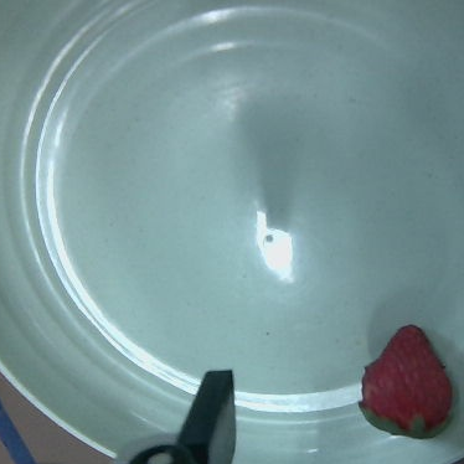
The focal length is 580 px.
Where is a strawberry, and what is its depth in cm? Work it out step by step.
Location: (407, 391)
Opposite edges: (399, 435), (417, 327)
Size in the image = √((417 - 399)² + (435 - 327)²) = 109 px
Physical size ≈ 3.6 cm
Distance = focal length · physical size / size in the image = 580 · 3.6 / 109 = 19.2 cm
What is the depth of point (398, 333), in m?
0.197
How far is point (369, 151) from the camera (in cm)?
16.9
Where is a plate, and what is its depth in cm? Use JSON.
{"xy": [249, 168], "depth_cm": 17.4}
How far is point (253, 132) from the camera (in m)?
0.168
